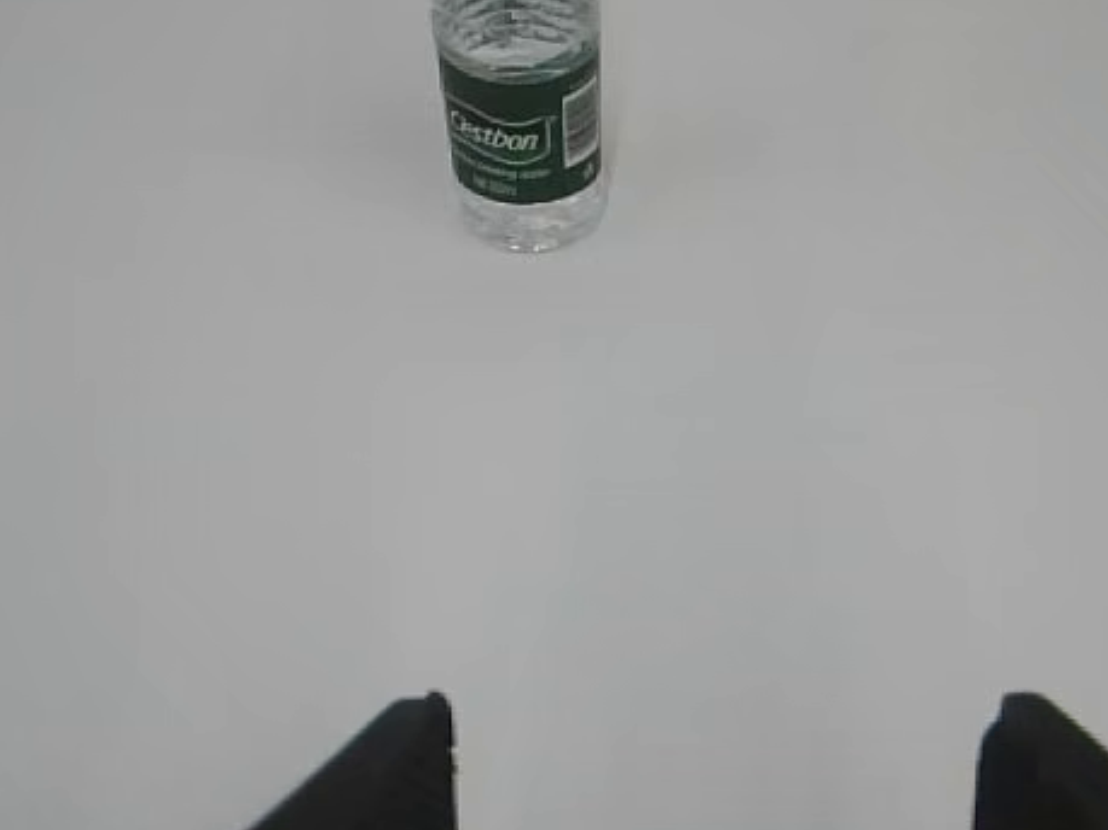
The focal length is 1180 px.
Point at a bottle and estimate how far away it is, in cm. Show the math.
Pixel: (515, 102)
Edges: (445, 105), (599, 99)
Apparent span = sqrt((599 - 445)**2 + (105 - 99)**2) = 154 px
Physical span ~ 5.3 cm
Depth = focal length * physical span / apparent span = 1180 * 5.3 / 154 = 40.6 cm
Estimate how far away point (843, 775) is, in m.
0.34
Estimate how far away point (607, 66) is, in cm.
53.3
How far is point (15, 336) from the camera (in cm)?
41.6
